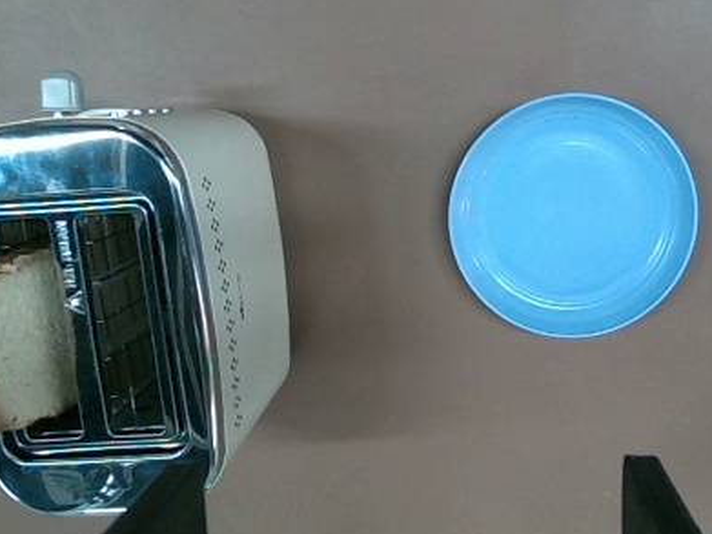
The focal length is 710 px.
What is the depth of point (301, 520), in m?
0.640
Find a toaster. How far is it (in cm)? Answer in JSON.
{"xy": [152, 201], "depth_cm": 40.8}
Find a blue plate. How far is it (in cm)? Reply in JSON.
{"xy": [572, 201], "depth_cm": 57.6}
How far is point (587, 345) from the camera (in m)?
0.606
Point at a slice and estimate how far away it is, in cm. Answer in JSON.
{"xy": [6, 323], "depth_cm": 39.6}
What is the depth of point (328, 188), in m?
0.588
